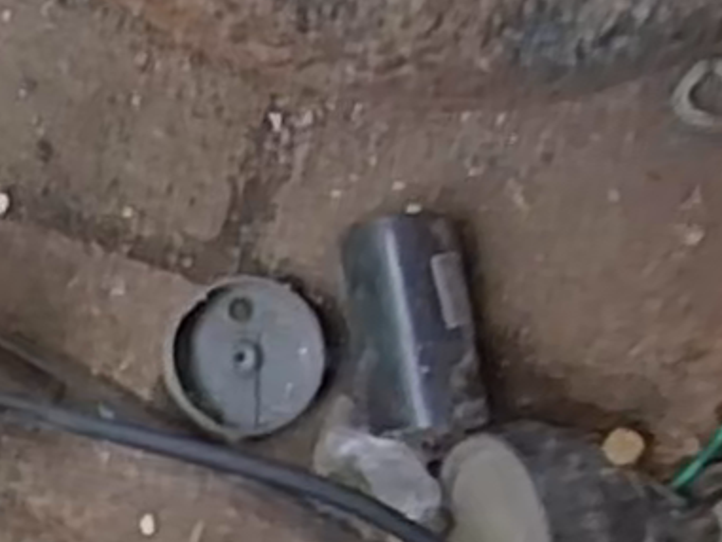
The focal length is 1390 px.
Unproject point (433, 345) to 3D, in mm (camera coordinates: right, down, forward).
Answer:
(24, 25, 469)

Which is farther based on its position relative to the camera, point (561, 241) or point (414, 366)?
point (561, 241)

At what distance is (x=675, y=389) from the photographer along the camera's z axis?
533 millimetres

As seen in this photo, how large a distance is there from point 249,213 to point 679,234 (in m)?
0.163

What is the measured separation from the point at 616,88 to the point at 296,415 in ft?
0.577

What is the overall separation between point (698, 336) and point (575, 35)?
13.9 centimetres

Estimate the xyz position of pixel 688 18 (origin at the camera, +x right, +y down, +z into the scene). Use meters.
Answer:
(0.107, -0.082, 0.472)

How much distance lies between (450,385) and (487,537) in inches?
2.08

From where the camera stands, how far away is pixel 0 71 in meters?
0.482

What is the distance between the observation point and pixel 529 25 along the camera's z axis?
1.484ft

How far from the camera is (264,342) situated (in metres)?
0.492

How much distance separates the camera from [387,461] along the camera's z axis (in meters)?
0.466

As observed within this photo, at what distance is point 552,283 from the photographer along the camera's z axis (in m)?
0.524

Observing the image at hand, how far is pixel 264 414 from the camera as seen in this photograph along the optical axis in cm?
48.6

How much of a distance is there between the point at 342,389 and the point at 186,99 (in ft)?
0.386

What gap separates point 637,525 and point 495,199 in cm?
13.1

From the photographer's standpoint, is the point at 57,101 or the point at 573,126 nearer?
the point at 57,101

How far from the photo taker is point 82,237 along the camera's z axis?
485 millimetres

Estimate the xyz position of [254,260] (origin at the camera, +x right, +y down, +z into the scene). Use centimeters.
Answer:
(-3.8, -0.4, 49.9)

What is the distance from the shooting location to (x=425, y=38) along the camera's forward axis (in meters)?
0.451

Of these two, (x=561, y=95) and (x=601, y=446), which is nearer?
(x=601, y=446)
